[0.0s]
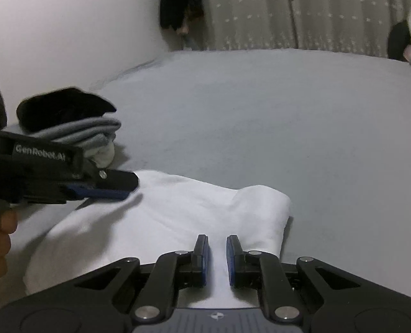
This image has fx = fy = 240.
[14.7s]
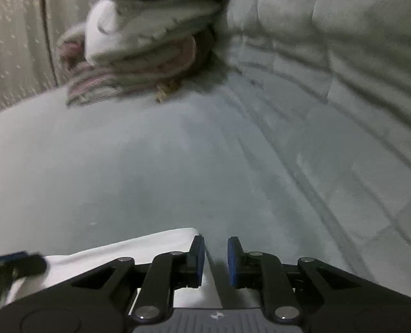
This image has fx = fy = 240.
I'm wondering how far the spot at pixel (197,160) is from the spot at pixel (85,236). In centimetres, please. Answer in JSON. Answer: {"value_cm": 14.9}
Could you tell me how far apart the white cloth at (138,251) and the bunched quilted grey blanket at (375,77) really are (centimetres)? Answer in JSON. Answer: {"value_cm": 21.8}
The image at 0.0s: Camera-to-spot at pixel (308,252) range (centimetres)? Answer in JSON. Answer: {"value_cm": 13.9}
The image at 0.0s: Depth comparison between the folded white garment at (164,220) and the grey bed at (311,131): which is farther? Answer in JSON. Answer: {"value": "grey bed"}
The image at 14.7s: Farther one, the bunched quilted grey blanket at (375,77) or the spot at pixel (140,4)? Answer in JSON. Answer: {"value": "spot at pixel (140,4)"}
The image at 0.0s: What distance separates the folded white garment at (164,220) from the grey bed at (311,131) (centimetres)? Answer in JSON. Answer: {"value_cm": 21.9}
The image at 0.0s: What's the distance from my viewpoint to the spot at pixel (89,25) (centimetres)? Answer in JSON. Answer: {"value_cm": 153.9}
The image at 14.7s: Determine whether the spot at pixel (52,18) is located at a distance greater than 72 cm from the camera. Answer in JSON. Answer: {"value": true}
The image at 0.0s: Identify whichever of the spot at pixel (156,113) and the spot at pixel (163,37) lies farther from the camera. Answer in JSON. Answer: {"value": "spot at pixel (163,37)"}
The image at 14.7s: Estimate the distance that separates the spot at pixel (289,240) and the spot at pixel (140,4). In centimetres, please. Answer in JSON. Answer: {"value_cm": 62.3}
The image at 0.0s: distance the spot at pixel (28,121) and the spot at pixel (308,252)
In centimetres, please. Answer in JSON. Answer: {"value_cm": 34.0}
